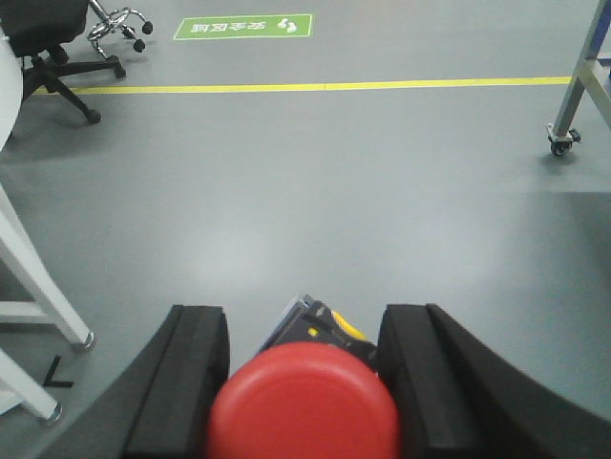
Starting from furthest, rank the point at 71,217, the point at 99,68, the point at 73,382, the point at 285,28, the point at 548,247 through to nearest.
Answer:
the point at 285,28 > the point at 99,68 > the point at 71,217 > the point at 548,247 > the point at 73,382

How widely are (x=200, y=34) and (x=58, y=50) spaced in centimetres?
74.3

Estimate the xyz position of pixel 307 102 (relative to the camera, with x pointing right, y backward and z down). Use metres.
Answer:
(0.012, -2.072, -0.491)

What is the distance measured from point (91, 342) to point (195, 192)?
62.9 centimetres

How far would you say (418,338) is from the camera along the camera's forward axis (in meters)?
0.100

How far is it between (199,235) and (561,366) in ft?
3.685

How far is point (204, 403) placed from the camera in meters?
0.086

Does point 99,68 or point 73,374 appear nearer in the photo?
point 73,374

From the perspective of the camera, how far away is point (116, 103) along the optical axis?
7.162 ft

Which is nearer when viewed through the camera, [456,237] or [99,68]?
[456,237]

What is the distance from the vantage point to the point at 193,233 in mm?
1596

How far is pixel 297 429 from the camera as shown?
0.278 ft

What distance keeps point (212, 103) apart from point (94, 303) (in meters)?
1.057

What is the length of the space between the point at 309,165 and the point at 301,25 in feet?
3.787

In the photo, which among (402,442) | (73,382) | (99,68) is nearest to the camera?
(402,442)

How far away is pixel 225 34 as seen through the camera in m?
2.563

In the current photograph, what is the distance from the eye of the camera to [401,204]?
1.618 metres

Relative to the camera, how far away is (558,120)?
1624 millimetres

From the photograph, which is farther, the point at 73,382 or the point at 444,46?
the point at 444,46

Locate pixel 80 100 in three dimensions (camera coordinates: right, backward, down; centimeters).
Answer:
(-97.3, -205.5, -49.2)

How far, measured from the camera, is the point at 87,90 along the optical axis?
229.1cm

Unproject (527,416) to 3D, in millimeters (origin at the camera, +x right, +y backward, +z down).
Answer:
(33, -70, 30)

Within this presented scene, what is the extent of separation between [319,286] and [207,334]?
1.328 metres
